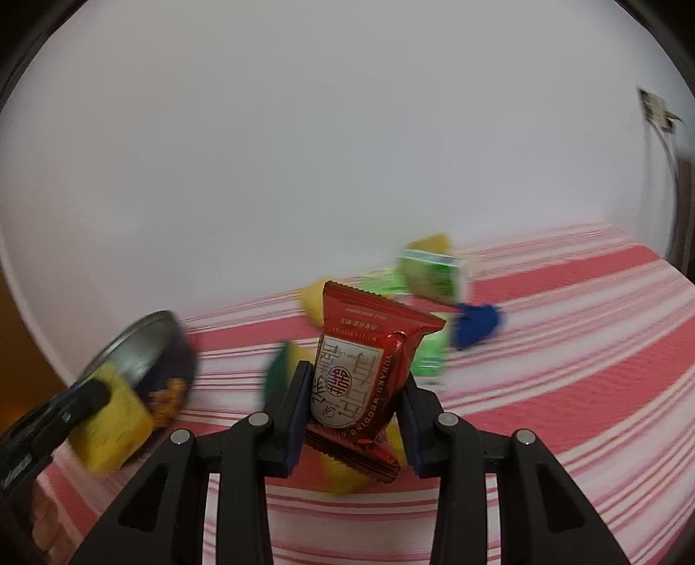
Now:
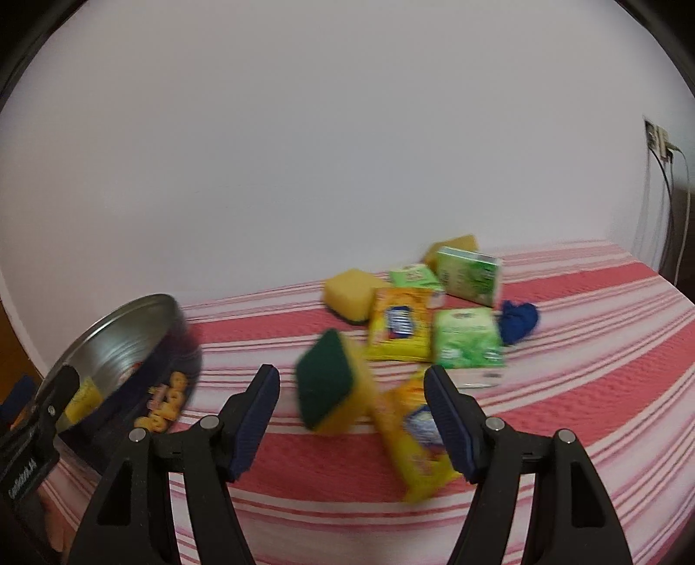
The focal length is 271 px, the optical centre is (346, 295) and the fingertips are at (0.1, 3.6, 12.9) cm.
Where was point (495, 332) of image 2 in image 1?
[444, 338]
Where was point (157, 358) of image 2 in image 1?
[159, 367]
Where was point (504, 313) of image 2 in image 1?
[464, 315]
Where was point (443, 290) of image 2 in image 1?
[409, 293]
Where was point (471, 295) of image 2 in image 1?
[435, 297]
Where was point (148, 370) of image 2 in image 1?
[152, 378]
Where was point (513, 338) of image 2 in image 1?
[468, 342]
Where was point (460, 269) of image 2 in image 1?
[421, 272]
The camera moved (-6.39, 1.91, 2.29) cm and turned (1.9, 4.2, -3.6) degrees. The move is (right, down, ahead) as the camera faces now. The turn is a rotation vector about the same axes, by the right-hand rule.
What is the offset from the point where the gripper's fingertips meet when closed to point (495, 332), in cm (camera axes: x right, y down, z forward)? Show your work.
In image 1: (444, 338)
Lens distortion: too large to triangulate
Depth ~ 21.0 cm
Right of the camera ~ 13.1 cm
Down from the camera ~ 3.2 cm
From the fingertips = (right, down, depth) - fingertips = (13.1, 3.2, 21.0) - (0.1, 3.6, 12.9) = (13.0, -0.4, 8.1) cm
Between the fingers? no
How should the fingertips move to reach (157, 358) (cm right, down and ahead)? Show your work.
In image 1: (159, 367)
Lens distortion: too large to triangulate
Depth ~ 20.0 cm
Right of the camera ~ -17.4 cm
Down from the camera ~ 5.8 cm
From the fingertips = (right, down, depth) - fingertips = (-17.4, 5.8, 20.0) - (0.1, 3.6, 12.9) = (-17.5, 2.2, 7.1) cm
Between the fingers? no
